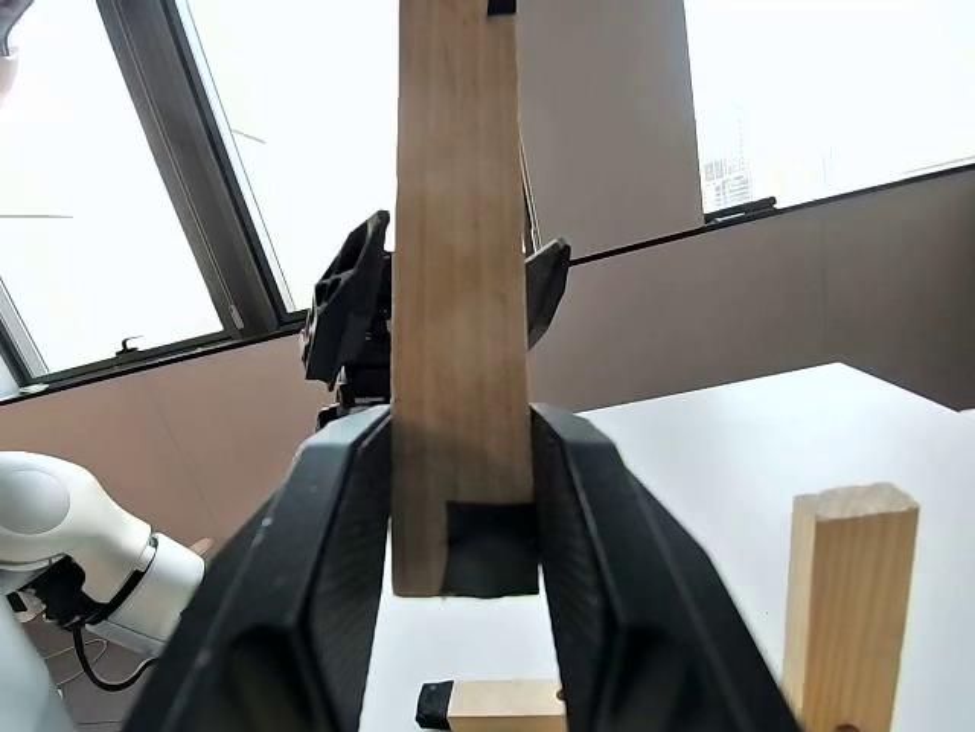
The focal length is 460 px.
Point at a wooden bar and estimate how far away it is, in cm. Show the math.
Pixel: (459, 229)
Opposite edges: (395, 299), (526, 297)
Size in the image = sqrt((526 - 395)**2 + (299 - 297)**2) = 131 px
Actual size ~ 2.9 cm
Depth = focal length * actual size / size in the image = 460 * 2.9 / 131 = 10.2 cm
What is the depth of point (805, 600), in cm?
17.7
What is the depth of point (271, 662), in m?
0.054
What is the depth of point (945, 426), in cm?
56.2
